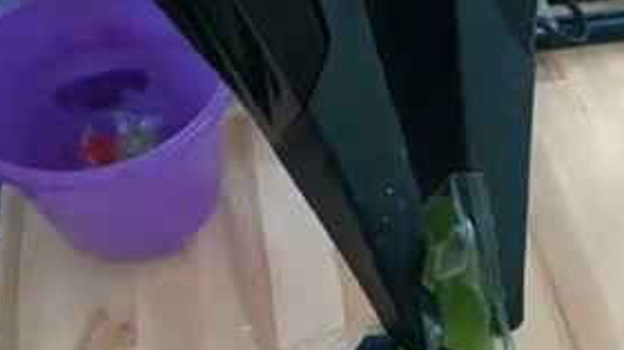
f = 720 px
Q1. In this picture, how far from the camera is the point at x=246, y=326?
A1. 46.4 centimeters

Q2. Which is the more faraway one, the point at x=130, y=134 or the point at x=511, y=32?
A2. the point at x=130, y=134

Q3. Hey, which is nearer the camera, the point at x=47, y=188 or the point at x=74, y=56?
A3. the point at x=47, y=188

